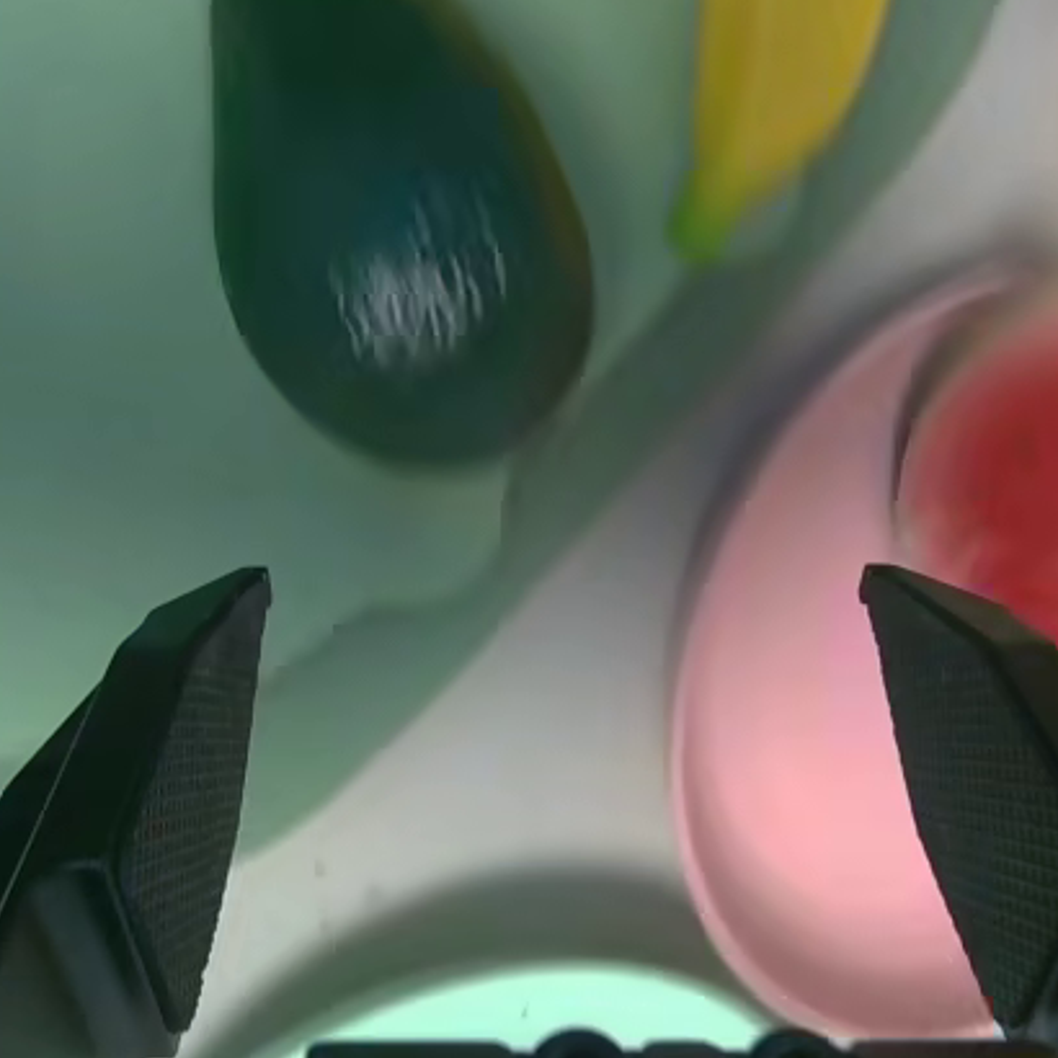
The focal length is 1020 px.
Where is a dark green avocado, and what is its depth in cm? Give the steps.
Location: (403, 246)
Edges: (214, 196), (568, 191)
Apparent size = √((568 − 214)² + (196 − 191)²) = 354 px
Real size ≈ 5.5 cm
Depth = focal length × real size / apparent size = 1020 × 5.5 / 354 = 15.8 cm
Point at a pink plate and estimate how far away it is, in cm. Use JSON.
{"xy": [816, 896], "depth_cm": 23.9}
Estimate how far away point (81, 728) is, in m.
0.090
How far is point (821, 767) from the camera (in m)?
0.237
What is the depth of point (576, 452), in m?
0.208
